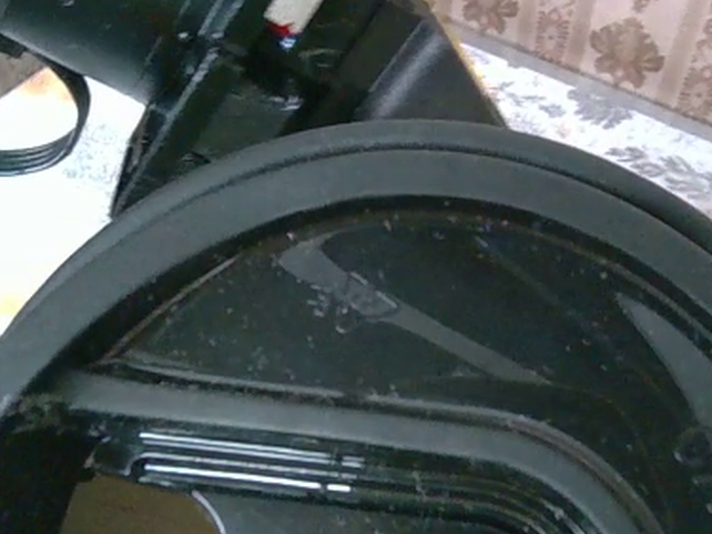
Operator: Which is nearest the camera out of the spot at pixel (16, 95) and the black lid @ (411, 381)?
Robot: the black lid @ (411, 381)
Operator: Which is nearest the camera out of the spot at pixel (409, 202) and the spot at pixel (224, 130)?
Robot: the spot at pixel (409, 202)
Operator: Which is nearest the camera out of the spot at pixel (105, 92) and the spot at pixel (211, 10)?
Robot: the spot at pixel (211, 10)
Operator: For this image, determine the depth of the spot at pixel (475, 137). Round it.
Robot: roughly 7 cm
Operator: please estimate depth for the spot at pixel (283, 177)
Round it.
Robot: roughly 7 cm
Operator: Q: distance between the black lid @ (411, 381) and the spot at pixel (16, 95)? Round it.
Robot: roughly 69 cm
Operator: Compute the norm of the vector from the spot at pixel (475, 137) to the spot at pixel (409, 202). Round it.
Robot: roughly 1 cm
